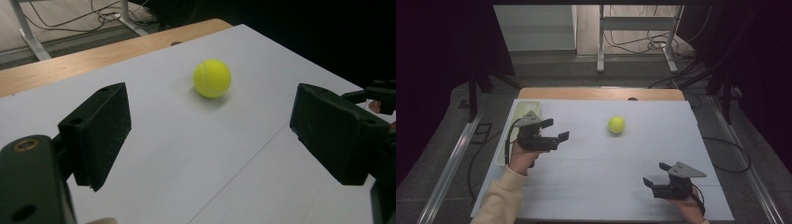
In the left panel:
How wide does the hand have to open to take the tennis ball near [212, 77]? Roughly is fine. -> roughly 6cm
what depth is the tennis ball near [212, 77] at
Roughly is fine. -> It's 33cm away.
